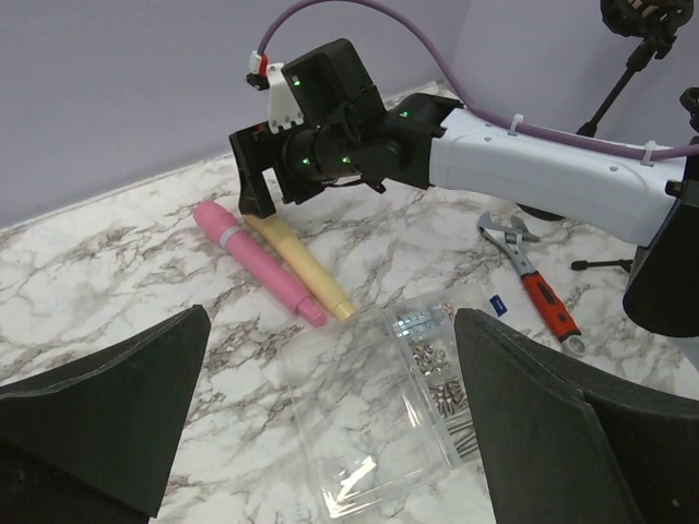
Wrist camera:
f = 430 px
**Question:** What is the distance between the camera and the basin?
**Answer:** not visible

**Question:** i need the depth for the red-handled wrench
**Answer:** approx. 607mm

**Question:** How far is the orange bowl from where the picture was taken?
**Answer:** not visible

